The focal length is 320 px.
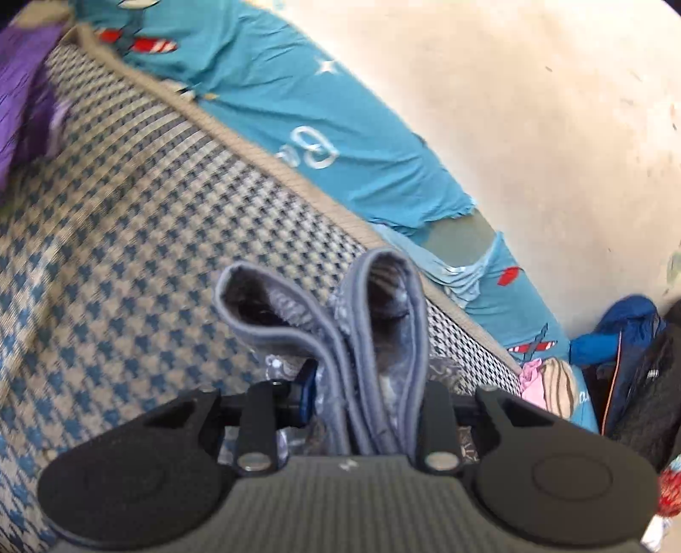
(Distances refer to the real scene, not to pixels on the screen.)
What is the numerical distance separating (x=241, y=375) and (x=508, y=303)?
625mm

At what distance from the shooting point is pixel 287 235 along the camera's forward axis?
0.39 metres

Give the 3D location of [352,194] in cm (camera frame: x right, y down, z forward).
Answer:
(0.7, -15.6, 48.3)

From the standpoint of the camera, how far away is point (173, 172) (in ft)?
0.97

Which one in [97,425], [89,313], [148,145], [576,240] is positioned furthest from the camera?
[576,240]

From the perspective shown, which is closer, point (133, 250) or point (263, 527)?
point (263, 527)

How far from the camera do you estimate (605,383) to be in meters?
0.71

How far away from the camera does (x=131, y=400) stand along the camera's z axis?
180 millimetres

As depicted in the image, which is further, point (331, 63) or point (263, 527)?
point (331, 63)

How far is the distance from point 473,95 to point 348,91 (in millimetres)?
233

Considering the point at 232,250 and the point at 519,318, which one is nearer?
the point at 232,250

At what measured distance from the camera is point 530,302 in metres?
0.70

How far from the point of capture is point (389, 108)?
44.1 cm

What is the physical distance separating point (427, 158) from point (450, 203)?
0.298 ft

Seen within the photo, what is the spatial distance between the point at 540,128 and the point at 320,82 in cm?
42.1

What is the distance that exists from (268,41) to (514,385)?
0.90 m

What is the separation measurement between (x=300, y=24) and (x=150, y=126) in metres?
0.29

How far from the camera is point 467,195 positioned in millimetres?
536

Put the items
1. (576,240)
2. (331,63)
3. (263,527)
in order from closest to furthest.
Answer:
(263,527) → (331,63) → (576,240)

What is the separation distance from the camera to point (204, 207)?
0.31m

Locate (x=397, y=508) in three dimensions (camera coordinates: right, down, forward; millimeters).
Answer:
(9, 39, 47)

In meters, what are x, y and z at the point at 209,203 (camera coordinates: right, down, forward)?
(-0.154, -0.100, 0.320)

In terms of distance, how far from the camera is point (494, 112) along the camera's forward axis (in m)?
0.46
